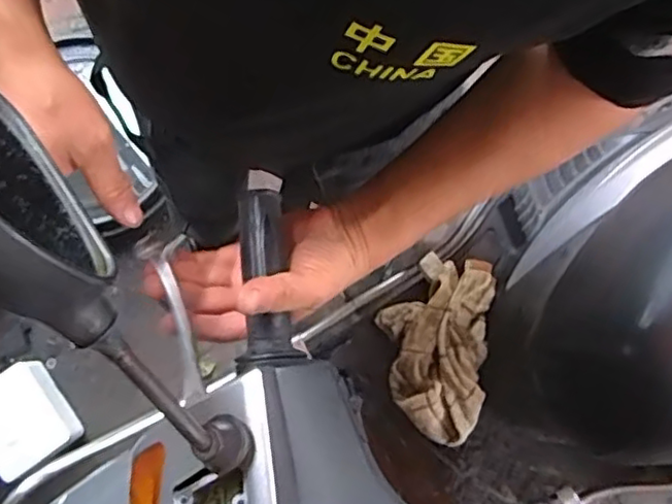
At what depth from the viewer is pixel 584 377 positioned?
732 mm

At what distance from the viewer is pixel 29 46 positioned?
374 mm

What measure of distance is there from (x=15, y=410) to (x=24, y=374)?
74 millimetres

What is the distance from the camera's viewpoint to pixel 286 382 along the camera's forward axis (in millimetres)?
395

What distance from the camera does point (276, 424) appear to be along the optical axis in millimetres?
383

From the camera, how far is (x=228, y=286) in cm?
49.4

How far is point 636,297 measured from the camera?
2.358 ft

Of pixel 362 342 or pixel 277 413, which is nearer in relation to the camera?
pixel 277 413

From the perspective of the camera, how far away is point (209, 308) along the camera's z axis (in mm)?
479

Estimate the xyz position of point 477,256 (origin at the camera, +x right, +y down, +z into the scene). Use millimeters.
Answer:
(222, 6, 1056)

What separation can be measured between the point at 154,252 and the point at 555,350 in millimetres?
485

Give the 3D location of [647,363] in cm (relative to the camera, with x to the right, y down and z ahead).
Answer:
(31.1, 11.1, 68.0)

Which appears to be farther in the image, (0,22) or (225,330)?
(225,330)

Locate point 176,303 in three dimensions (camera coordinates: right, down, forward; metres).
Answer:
(-0.110, 0.035, 0.455)

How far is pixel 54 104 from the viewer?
15.06 inches

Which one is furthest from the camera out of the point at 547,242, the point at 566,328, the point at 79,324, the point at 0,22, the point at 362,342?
the point at 362,342

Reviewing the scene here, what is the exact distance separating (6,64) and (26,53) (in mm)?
13

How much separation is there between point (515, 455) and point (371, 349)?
276 mm

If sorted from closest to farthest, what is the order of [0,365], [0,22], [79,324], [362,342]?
[79,324] < [0,22] < [362,342] < [0,365]

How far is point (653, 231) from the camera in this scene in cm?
74.8

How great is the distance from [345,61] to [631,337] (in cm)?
52.4

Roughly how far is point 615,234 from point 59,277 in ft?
2.207

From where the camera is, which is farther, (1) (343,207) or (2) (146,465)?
(1) (343,207)
